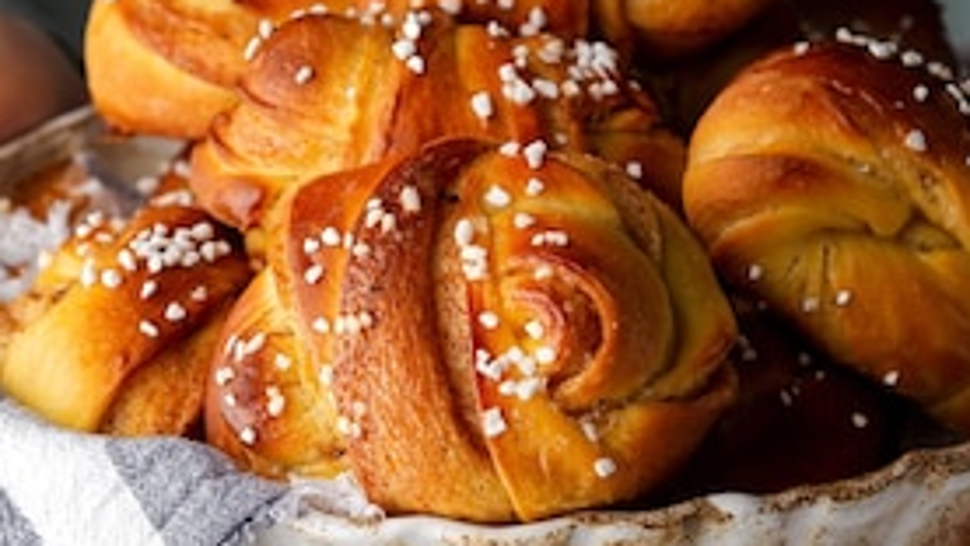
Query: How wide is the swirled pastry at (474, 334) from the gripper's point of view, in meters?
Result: 0.097
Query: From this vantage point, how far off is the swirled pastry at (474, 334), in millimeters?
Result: 715
